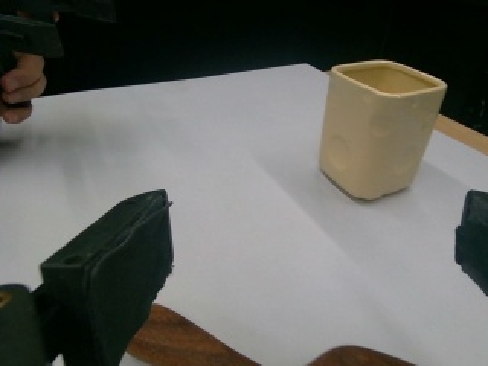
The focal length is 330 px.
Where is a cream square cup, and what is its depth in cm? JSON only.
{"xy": [385, 96], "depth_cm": 25.3}
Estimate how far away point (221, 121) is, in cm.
43.8
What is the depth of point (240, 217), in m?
0.29
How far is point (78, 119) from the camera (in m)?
0.41
